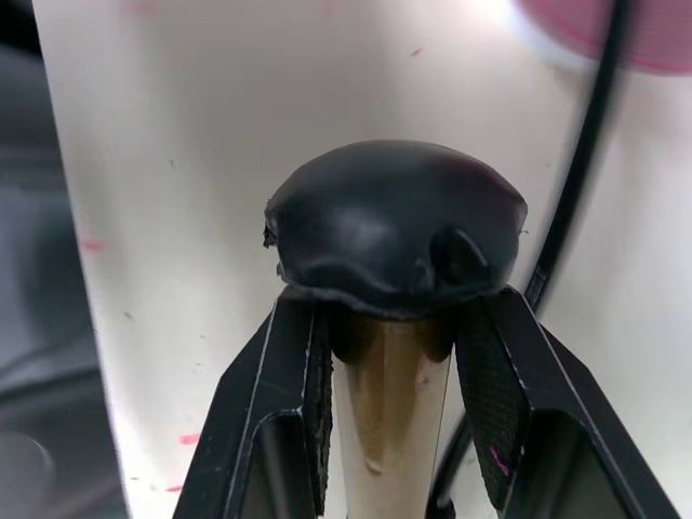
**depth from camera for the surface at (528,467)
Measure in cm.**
6 cm

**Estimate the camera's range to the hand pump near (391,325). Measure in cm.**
8 cm

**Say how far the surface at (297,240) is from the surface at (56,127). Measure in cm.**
19 cm

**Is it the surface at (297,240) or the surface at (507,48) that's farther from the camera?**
the surface at (507,48)

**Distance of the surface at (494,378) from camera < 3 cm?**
nope

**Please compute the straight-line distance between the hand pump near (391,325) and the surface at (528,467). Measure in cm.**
3 cm

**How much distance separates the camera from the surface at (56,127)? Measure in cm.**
19 cm

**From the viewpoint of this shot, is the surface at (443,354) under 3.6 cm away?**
nope

